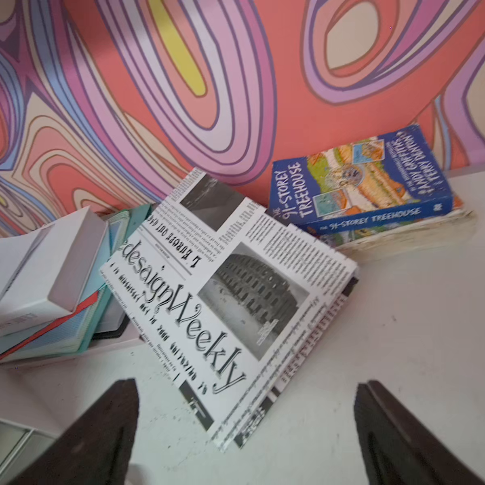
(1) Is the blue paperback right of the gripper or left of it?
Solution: right
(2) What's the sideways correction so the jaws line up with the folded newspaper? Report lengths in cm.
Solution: left by 1.9
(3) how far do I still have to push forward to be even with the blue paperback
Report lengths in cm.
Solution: 26.7
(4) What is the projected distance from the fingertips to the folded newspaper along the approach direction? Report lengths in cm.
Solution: 14.6
